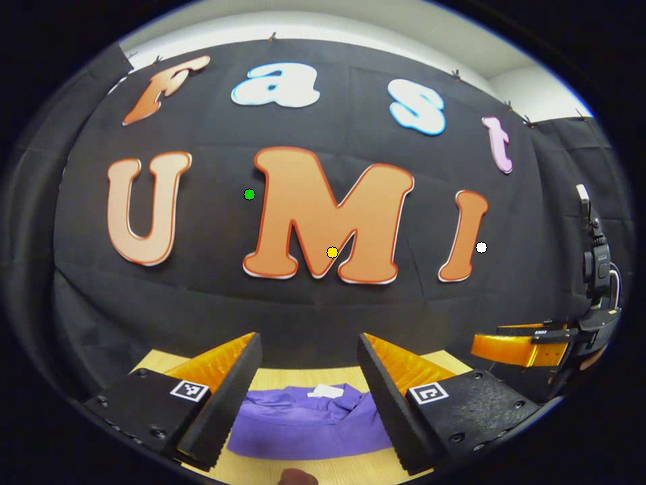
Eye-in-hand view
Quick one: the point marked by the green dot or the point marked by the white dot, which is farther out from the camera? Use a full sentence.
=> Between the point marked by the white dot and the point marked by the green dot, the greater distance from the camera belongs to the point marked by the white dot.
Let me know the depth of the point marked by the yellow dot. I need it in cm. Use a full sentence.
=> The point marked by the yellow dot appears at a camera distance of 49.0 cm.
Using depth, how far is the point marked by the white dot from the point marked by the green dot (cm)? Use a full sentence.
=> The point marked by the green dot lies at a distance from the point marked by the white dot of about 71.5 cm.
